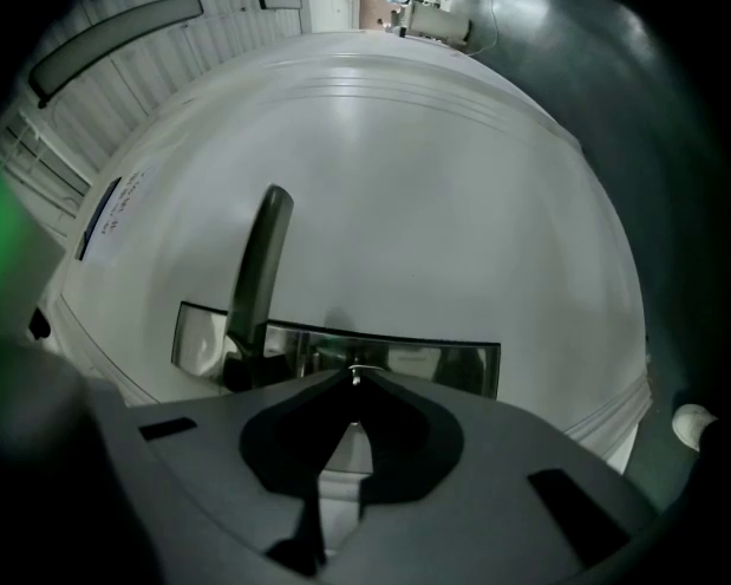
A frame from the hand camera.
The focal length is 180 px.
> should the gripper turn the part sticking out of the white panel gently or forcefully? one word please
gently
> Depth reading at the handle at (260, 271)? Give it in inches. Roughly is fine.
Approx. 4 in.
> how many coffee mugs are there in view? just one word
zero
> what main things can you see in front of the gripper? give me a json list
["white door", "lever handle", "shiny metal plate", "label with writing"]
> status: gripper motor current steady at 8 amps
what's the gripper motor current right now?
the gripper motor current is 8 amps.
